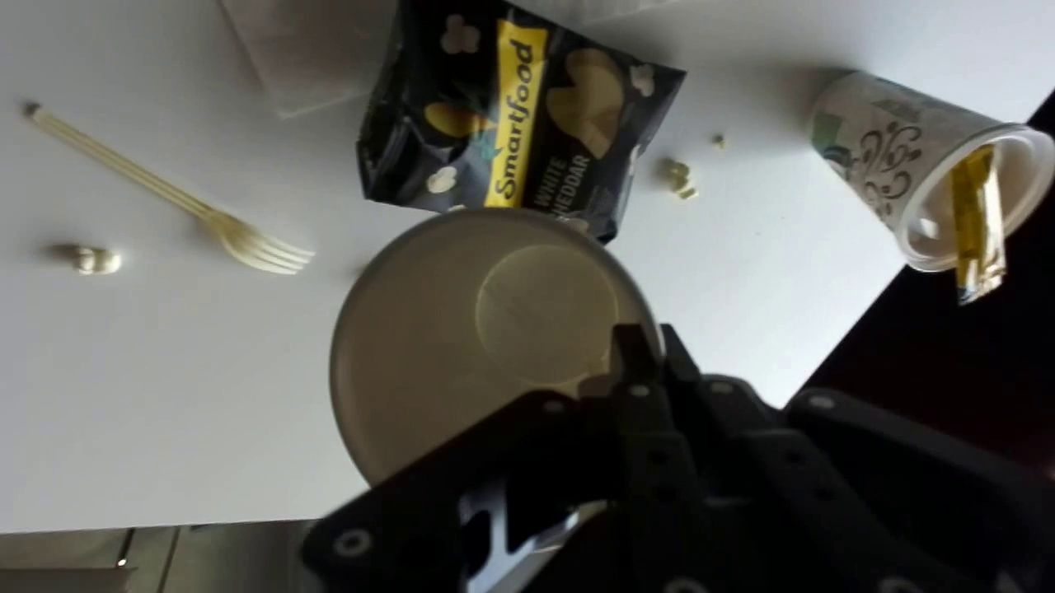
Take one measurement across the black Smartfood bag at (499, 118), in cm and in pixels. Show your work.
True size: about 15.3 cm
Edge pixels: (378, 82), (635, 160)
Size in the image = sqrt((635 - 378)^2 + (160 - 82)^2) = 269 px
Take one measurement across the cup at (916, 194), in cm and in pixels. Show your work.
True size: about 8.7 cm
Edge pixels: (899, 246), (947, 103)
Size in the image = sqrt((947 - 899)^2 + (246 - 103)^2) = 151 px
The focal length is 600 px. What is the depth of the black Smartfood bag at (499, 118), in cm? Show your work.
Depth = focal length * true size / size in the image = 600 * 15.3 / 269 = 34.1 cm
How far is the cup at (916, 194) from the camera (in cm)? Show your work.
Depth = focal length * true size / size in the image = 600 * 8.7 / 151 = 34.6 cm
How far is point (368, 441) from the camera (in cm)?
18.3
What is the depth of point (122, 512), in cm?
51.3
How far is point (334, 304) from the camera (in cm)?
42.6
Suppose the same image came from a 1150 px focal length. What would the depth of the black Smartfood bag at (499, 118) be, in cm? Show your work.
Depth = focal length * true size / size in the image = 1150 * 15.3 / 269 = 65.4 cm
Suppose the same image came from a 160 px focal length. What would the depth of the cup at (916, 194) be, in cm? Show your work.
Depth = focal length * true size / size in the image = 160 * 8.7 / 151 = 9.2 cm
